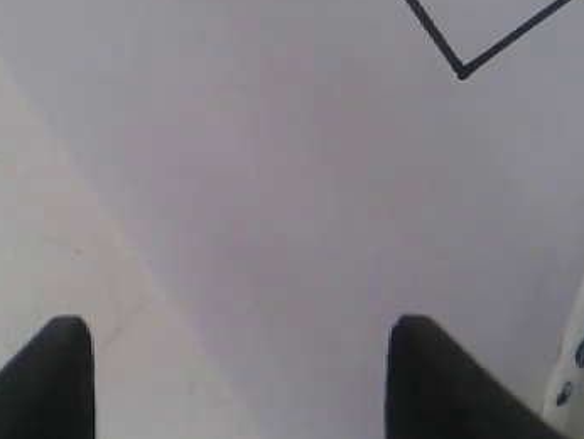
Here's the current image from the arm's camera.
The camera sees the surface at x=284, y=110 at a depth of 21.4 centimetres.
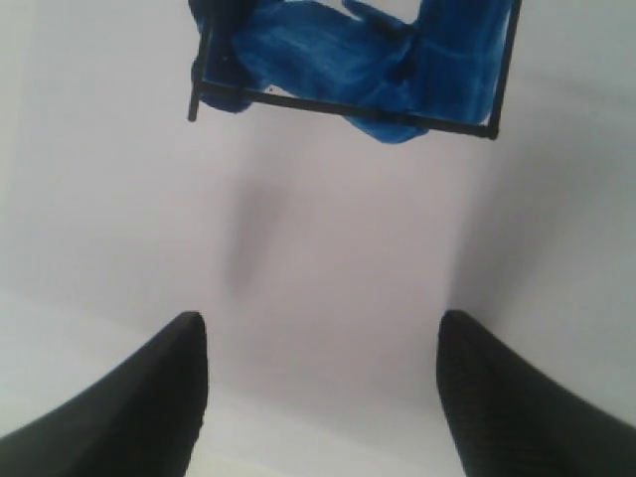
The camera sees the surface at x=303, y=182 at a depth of 13.4 centimetres.
